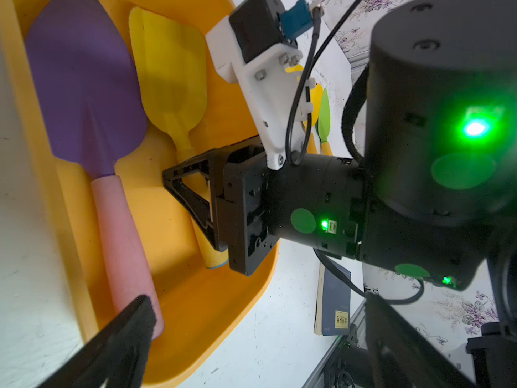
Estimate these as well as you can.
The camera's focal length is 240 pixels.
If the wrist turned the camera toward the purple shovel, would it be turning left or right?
Left
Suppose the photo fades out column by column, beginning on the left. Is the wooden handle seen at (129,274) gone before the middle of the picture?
Yes
